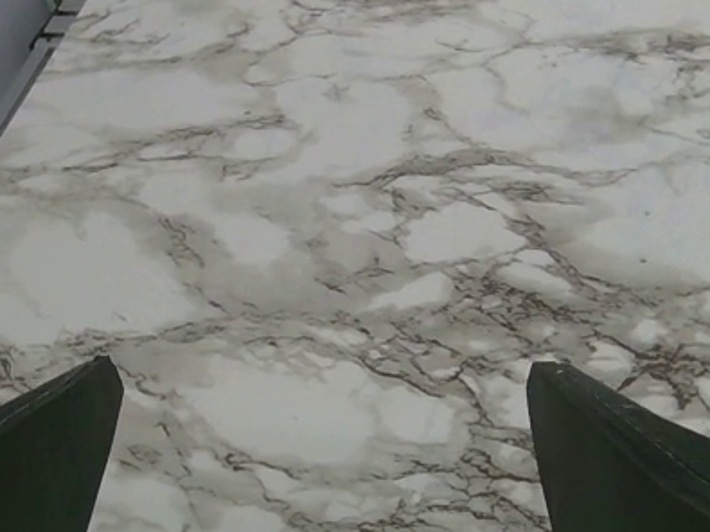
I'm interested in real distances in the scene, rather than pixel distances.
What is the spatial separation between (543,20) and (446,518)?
34.7cm

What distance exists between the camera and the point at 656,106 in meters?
0.407

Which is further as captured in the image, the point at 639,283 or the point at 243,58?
the point at 243,58

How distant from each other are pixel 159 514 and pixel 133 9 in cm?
37.2

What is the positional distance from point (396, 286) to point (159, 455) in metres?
0.127

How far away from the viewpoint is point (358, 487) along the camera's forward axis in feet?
0.864

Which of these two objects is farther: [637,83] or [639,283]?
[637,83]

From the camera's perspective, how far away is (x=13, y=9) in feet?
1.650

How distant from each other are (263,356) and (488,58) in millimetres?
252

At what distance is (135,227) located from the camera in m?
0.359

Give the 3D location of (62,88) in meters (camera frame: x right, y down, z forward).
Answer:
(-0.182, -0.110, 0.440)

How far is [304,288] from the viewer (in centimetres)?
32.8

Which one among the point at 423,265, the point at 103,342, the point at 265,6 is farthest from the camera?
the point at 265,6

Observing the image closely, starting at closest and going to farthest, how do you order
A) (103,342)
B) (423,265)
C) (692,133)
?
(103,342) < (423,265) < (692,133)

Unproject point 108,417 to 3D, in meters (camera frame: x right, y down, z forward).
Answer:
(-0.050, 0.031, 0.143)

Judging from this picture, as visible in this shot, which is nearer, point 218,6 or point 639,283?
point 639,283

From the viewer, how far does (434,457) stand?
27.1cm

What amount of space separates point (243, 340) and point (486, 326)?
0.107 meters

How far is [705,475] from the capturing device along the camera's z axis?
8.5cm

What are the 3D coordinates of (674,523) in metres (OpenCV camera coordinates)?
(0.039, 0.031, 0.083)

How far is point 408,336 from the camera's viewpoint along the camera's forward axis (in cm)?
30.8

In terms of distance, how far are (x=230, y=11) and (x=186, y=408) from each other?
311mm

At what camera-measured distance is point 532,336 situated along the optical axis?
30.5 cm
